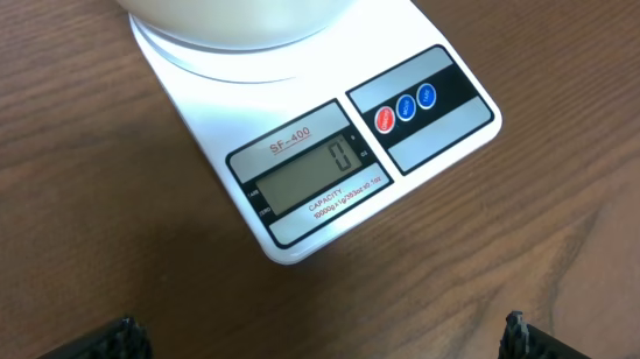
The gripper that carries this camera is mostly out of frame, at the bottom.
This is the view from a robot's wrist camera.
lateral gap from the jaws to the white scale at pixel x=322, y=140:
left by 0.002 m
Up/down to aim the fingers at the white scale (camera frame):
up
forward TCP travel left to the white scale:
0.120 m
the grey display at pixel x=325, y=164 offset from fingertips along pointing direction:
0.112 m
